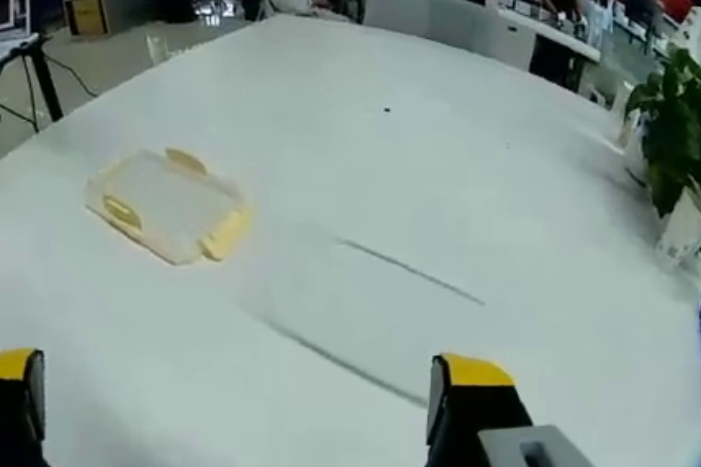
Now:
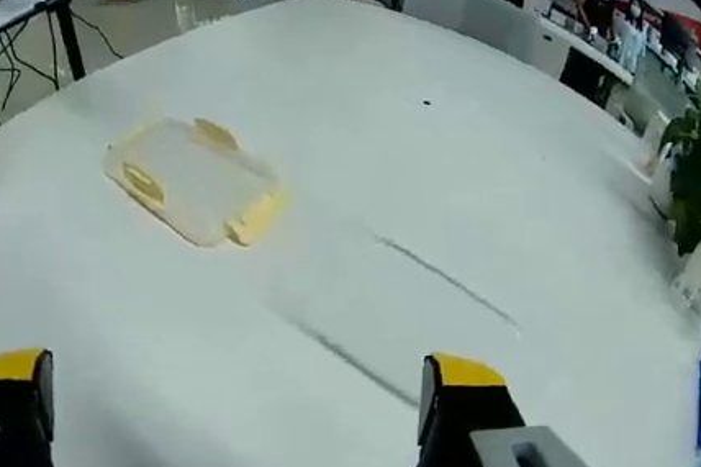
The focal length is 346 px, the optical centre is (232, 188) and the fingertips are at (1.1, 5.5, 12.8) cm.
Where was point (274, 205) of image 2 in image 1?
[243, 220]
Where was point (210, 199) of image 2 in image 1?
[184, 221]
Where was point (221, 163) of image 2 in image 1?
[193, 187]
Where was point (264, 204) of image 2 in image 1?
[233, 220]
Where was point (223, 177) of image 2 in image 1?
[195, 200]
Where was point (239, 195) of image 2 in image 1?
[210, 215]
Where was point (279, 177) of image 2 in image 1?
[245, 195]
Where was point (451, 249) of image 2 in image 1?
[418, 245]
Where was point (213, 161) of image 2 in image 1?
[186, 186]
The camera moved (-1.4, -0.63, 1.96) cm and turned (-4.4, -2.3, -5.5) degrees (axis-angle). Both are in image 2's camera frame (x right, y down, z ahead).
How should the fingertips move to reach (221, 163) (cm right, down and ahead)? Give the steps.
In image 1: (193, 187)
Lens distortion: small
Corrected for the turn = (193, 187) rotated by (4.4, 2.3, 5.5) degrees = (208, 157)
Disparity in x = 208 − 221 = -13 px
Pixels from centre = 208 − 232 = -24 px
Depth = (focal length × move right − pixels from centre × move ahead) / disparity = (346 × (-1.4) − (-24) × 1.96) / (-13) = (-484.4 − (-47.04)) / (-13) = -437.36 / (-13) = 33.6 cm
Right of the camera = (x − centre x) × depth / focal length = (221 − 232) × 33.6 / 346 = -1.1 cm
Down from the camera = (y − centre y) × depth / focal length = (163 − 188) × 33.6 / 346 = -2.4 cm
From the fingertips = (right, down, depth) − fingertips = (-1.1, -2.4, 33.6) − (1.1, 5.5, 12.8) = (-2.2, -7.9, 20.8) cm
Would closing now pinch that exact spot? no
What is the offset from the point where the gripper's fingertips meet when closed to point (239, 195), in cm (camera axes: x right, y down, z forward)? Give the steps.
In image 1: (210, 215)
Lens distortion: too large to triangulate
Depth ≈ 30.8 cm
Right of the camera = (x − centre x) × depth / focal length = (239 − 232) × 30.8 / 346 = 0.6 cm
Down from the camera = (y − centre y) × depth / focal length = (195 − 188) × 30.8 / 346 = 0.6 cm
From the fingertips = (right, down, depth) − fingertips = (0.6, 0.6, 30.8) − (1.1, 5.5, 12.8) = (-0.5, -4.9, 18.0) cm
Would closing now pinch that exact spot? no
